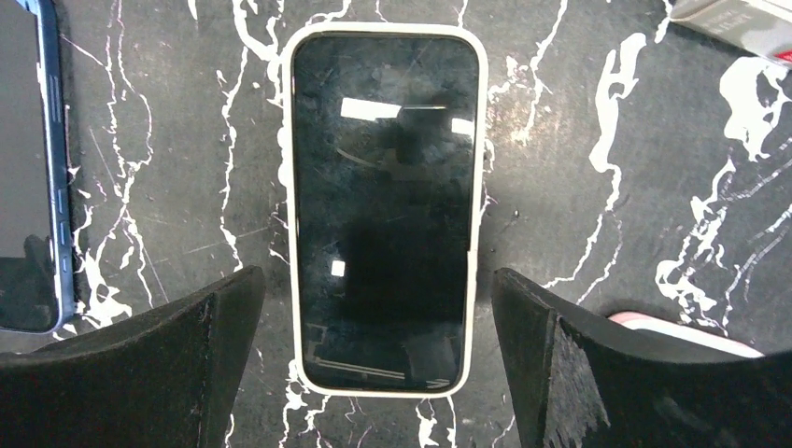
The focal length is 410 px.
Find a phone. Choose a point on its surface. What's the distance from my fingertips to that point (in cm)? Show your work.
Where the fingertips would meet: pixel (375, 276), depth ≈ 14.9 cm
Phone: pixel (382, 205), depth ≈ 15.9 cm
Forward = object depth − fingertip depth = 15.9 − 14.9 = 1.0 cm
Right of the fingertips ≈ 0.2 cm
Down from the fingertips ≈ -2.6 cm
Distance = √(forward² + right² + down²) = √(1.0² + 0.2² + (-2.6)²) = 2.8 cm
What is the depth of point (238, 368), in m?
0.126
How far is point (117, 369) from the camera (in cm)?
7.1
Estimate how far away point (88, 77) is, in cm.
16.3
